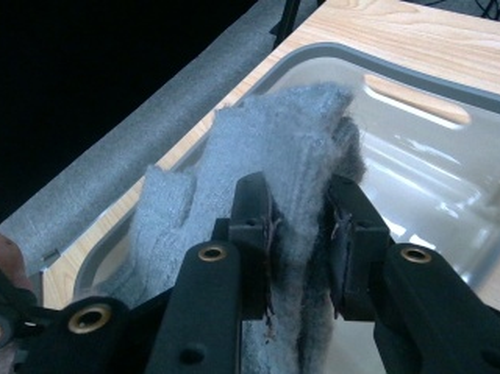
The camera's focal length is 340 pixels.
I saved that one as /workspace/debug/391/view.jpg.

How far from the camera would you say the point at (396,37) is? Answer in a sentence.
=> The depth of the point at (396,37) is 35.7 centimetres.
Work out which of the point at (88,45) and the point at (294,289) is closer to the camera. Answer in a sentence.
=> In the depth comparison of the point at (88,45) and the point at (294,289), the closer one is the point at (294,289).
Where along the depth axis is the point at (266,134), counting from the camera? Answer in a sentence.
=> The point at (266,134) lies at roughly 11.4 centimetres from the camera.
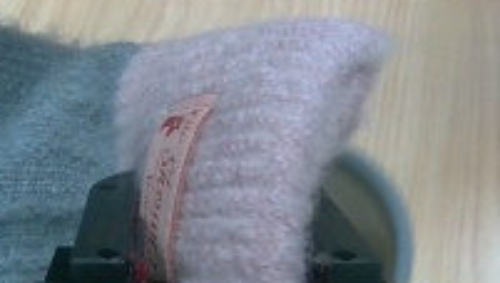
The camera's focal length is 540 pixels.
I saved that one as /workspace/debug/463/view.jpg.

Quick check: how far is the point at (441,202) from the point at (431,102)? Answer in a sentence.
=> Taking depth into account, the point at (441,202) and the point at (431,102) are 5.1 centimetres apart.
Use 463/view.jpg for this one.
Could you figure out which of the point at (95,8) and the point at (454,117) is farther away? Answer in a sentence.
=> From the camera's viewpoint, the farther of the point at (95,8) and the point at (454,117) is the point at (95,8).
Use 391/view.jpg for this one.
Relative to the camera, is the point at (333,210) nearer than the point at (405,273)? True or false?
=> false
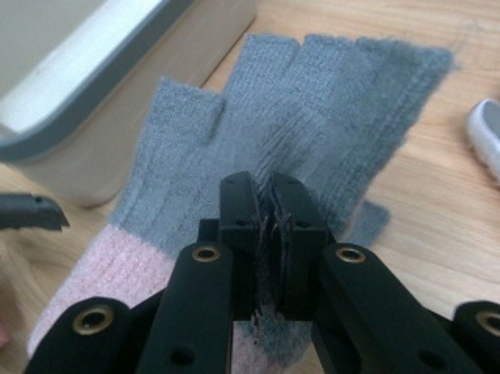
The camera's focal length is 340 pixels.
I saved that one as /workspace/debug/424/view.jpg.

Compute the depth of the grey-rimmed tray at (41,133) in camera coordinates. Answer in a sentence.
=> From where the picture was taken, the grey-rimmed tray at (41,133) is about 15.8 centimetres away.
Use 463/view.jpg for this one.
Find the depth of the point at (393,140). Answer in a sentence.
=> The point at (393,140) has a depth from the camera of 27.2 centimetres.
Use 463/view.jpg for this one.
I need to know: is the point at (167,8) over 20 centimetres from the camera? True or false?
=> true
